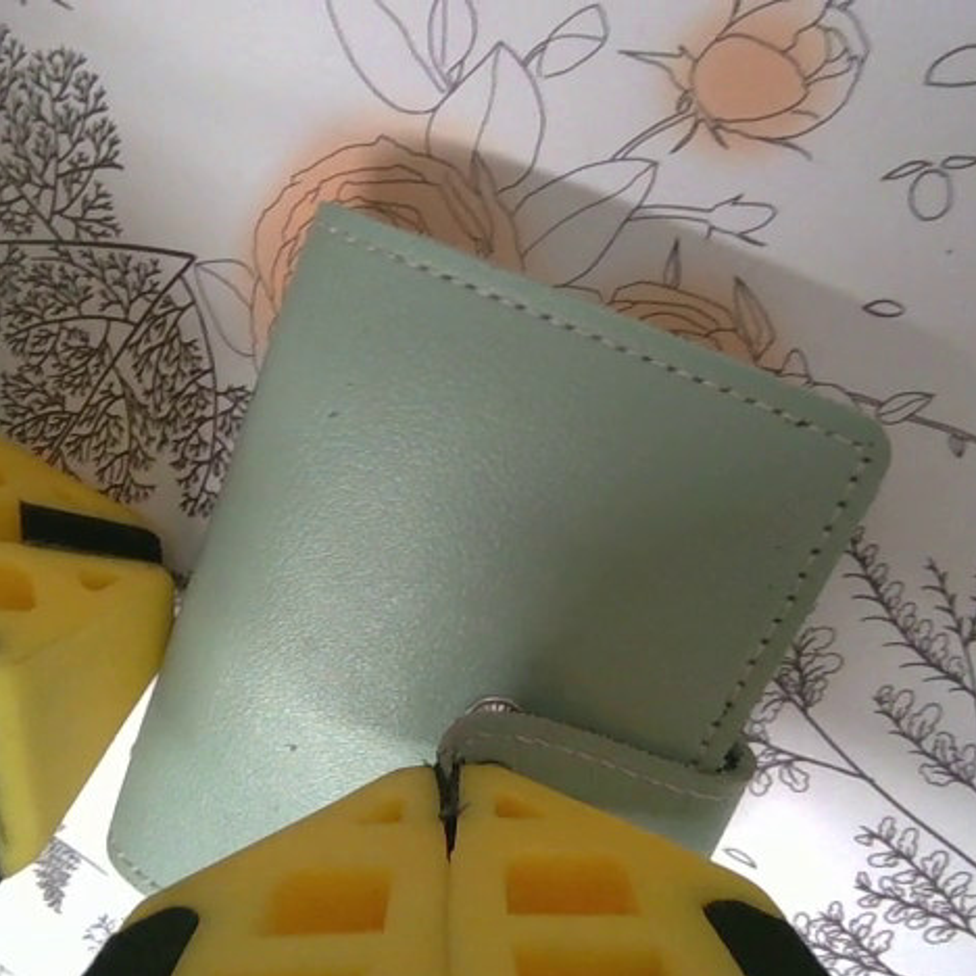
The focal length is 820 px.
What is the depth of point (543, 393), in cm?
9.2
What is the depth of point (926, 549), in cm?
10.2
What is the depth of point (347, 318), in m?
0.097
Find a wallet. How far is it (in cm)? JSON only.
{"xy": [526, 532], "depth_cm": 9.5}
